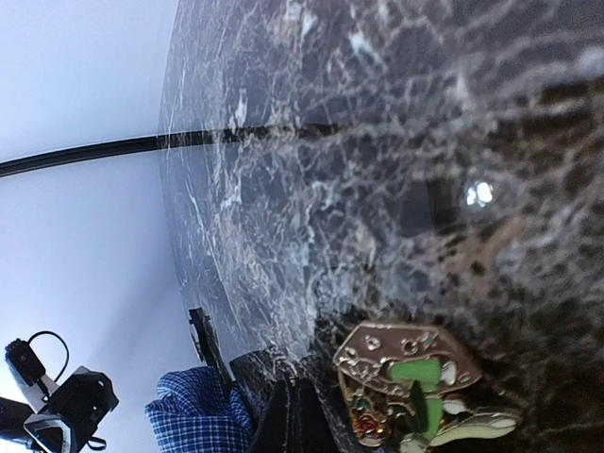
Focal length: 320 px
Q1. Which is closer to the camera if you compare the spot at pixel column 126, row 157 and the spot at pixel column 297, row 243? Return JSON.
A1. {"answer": "spot at pixel column 297, row 243"}

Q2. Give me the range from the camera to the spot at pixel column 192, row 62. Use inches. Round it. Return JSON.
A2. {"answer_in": 8}

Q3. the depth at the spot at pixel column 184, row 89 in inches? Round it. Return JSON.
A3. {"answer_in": 9}

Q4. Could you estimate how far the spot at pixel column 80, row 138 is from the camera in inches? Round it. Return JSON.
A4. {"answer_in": 23}

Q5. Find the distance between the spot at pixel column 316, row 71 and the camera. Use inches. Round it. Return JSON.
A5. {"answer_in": 3}

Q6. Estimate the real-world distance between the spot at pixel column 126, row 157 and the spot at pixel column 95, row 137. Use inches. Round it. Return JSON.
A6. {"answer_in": 4}

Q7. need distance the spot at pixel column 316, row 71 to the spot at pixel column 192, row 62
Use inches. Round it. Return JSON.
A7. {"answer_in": 7}

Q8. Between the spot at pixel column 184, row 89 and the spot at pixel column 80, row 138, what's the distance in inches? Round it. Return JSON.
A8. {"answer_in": 20}

